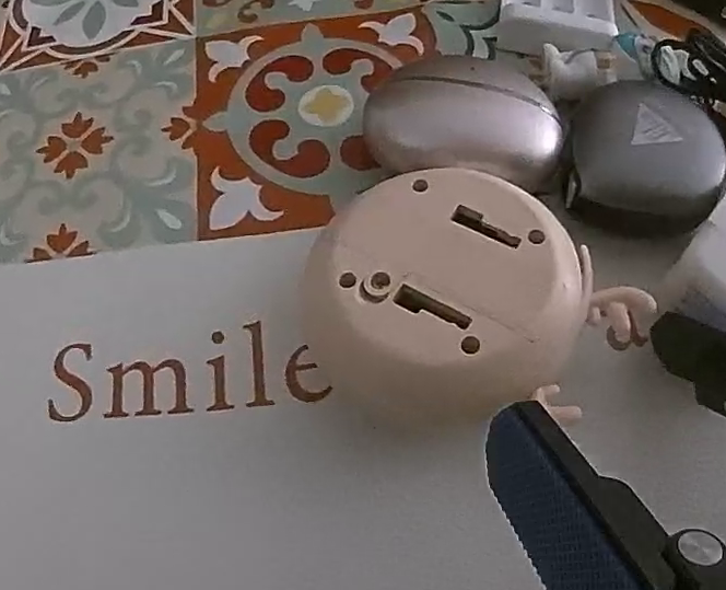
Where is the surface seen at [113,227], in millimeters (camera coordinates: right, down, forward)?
(-81, -21, 207)

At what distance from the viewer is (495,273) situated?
6.18 inches

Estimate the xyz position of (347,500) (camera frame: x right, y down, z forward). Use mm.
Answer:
(-2, 53, 168)

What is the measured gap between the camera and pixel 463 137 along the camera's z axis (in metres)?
0.19

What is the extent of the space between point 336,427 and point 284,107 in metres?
0.12

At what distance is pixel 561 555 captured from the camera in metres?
0.09

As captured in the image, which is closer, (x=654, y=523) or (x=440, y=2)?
(x=654, y=523)

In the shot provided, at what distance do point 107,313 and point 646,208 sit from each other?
0.535 ft

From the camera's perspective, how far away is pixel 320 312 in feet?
0.52

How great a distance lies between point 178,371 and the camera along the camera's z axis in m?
0.18

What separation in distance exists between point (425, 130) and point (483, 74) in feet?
0.09

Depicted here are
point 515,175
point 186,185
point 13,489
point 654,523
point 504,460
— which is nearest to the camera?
point 654,523

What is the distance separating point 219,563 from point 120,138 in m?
0.15

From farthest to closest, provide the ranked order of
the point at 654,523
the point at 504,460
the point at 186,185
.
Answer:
1. the point at 186,185
2. the point at 504,460
3. the point at 654,523

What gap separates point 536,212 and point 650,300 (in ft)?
0.18

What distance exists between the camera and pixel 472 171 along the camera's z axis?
17.5cm

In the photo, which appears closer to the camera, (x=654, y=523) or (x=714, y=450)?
(x=654, y=523)

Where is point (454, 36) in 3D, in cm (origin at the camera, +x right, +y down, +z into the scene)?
(3.9, -9.8, 24.8)

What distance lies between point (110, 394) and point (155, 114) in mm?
109

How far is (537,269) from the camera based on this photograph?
0.16 m

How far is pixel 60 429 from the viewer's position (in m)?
0.17

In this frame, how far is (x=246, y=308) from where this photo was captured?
19.4 centimetres

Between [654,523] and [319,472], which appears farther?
[319,472]
